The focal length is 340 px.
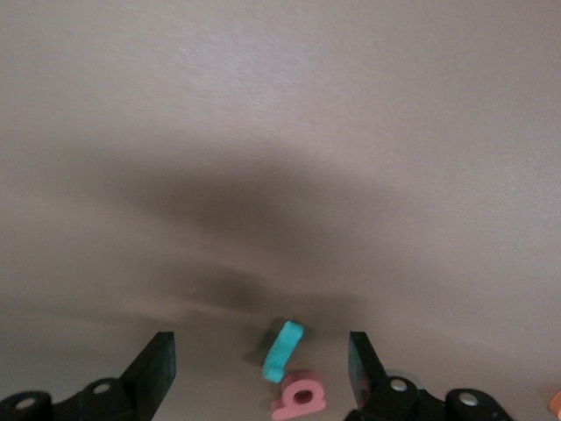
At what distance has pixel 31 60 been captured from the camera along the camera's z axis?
142 mm

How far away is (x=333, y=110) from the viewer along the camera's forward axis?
16.4 cm

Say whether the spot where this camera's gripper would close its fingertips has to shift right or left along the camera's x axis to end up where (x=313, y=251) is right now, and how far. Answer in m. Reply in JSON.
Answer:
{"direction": "right", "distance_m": 0.026}

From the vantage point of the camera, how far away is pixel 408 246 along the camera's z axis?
0.615 ft

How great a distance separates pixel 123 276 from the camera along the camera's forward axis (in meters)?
0.172

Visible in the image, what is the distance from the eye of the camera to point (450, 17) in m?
0.159

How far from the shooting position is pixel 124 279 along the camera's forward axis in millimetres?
172

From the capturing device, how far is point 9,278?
165 millimetres

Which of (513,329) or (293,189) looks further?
(513,329)

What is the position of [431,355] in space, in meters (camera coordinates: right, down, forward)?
(0.092, 0.088, 0.210)

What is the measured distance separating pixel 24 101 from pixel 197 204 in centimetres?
8.5

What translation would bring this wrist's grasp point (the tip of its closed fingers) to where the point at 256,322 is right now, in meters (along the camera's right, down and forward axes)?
(-0.005, -0.002, 0.024)

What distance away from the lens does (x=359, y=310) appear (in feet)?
0.638

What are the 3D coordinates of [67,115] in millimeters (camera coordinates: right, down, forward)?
(-95, -44, 149)

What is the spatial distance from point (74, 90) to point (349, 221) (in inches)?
5.61

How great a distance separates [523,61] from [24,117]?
0.777 feet

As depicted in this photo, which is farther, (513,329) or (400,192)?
(513,329)

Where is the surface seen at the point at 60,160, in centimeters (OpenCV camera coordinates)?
(-10.2, -2.5, 15.4)

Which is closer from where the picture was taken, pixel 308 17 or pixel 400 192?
pixel 308 17

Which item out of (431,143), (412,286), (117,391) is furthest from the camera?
(412,286)

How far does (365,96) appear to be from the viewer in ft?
0.536

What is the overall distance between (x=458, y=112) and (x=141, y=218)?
0.167 metres

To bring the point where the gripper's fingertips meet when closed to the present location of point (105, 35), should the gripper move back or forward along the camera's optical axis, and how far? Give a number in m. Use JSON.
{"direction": "back", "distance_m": 0.021}

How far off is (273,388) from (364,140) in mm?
152

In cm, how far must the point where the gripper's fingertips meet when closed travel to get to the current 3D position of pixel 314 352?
4.8

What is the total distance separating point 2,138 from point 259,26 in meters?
0.123

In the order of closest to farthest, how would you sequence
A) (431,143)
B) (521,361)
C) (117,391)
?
(117,391) < (431,143) < (521,361)
